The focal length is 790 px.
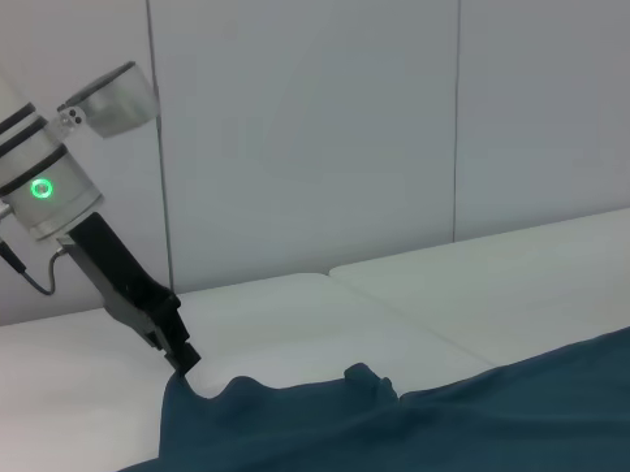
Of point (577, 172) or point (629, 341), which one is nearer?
point (629, 341)

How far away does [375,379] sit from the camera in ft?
2.08

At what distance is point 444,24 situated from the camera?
948mm

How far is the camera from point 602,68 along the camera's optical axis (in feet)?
3.50

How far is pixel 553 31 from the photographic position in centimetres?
101.8

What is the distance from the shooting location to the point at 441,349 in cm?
71.5

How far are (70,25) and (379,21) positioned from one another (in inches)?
13.49

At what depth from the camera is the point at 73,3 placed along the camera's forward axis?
30.33 inches

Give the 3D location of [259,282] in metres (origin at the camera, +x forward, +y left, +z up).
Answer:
(0.910, 0.064, -0.054)

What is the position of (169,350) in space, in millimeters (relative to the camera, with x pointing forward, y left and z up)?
(613, 112, -88)

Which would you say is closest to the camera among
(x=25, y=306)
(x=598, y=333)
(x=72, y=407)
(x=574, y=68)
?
(x=72, y=407)

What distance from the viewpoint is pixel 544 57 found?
1.02 metres

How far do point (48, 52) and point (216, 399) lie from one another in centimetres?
38.7

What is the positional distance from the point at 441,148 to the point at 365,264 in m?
0.18

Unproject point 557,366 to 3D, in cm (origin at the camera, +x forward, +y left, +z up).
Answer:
(65.7, -20.2, -10.8)

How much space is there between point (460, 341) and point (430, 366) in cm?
5.9

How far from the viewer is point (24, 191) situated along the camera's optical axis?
52.6 centimetres

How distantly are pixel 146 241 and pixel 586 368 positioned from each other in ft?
1.55

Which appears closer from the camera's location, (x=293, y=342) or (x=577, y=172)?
(x=293, y=342)

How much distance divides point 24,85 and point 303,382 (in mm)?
399

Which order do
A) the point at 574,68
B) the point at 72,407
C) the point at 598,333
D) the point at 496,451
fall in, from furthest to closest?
the point at 574,68, the point at 598,333, the point at 72,407, the point at 496,451

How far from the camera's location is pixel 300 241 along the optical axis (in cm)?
95.0
